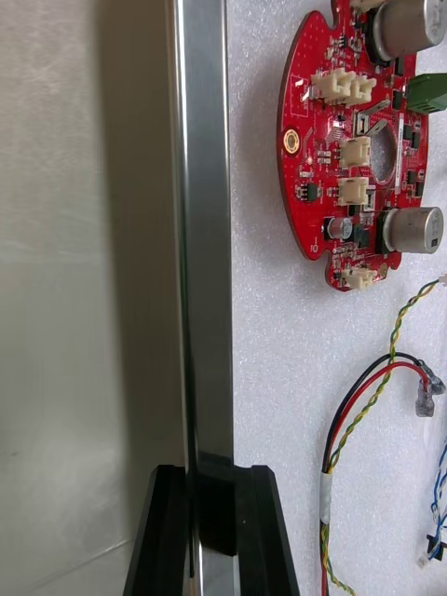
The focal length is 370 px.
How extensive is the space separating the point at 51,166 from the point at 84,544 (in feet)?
0.357

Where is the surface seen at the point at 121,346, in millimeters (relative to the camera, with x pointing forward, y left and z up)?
(106, 27, -14)

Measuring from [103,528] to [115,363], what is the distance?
2.11 inches

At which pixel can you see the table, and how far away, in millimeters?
(83,280), 97 millimeters

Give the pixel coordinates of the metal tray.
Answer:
[205,232]

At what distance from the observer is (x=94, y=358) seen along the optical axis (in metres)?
0.102

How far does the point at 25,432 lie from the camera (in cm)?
9.6

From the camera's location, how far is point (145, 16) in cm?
9.4

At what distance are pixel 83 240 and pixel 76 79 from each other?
39 millimetres

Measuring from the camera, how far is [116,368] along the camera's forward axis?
10.6 cm

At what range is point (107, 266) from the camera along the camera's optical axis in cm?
10.0

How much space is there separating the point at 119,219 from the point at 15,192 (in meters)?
0.025

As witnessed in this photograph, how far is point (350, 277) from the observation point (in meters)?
0.159

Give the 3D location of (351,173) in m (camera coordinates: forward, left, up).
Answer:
(0.151, -0.056, 0.051)

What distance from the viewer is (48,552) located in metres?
0.105

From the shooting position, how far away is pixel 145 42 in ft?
0.312
